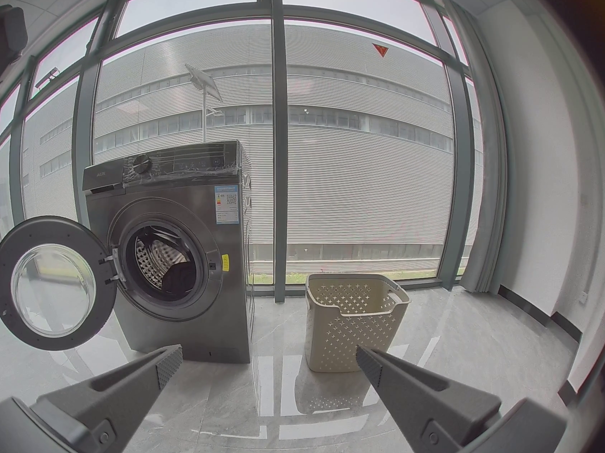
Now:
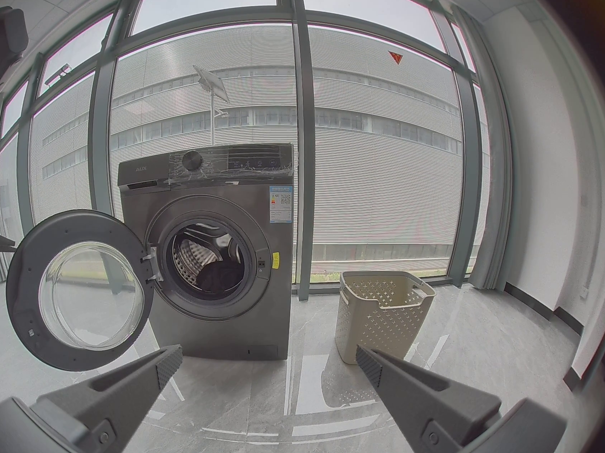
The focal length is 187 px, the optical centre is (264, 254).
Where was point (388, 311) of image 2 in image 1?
[352, 319]
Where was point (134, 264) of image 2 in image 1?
[92, 265]
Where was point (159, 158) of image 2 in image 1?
[116, 163]
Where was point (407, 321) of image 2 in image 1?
[377, 330]
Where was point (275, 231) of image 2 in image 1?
[223, 232]
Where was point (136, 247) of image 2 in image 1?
[94, 249]
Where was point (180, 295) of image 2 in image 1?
[141, 296]
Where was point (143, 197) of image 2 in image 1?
[103, 201]
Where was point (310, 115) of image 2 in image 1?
[283, 111]
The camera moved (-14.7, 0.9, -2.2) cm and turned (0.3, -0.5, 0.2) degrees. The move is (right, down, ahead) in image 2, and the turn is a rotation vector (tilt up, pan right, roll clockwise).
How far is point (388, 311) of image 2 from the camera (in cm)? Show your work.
Same point in image 1: (352, 319)
Lens distortion: too large to triangulate
Depth: about 57.3 cm
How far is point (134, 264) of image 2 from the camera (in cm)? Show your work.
Same point in image 1: (92, 265)
Lens distortion: too large to triangulate
Depth: about 51.7 cm
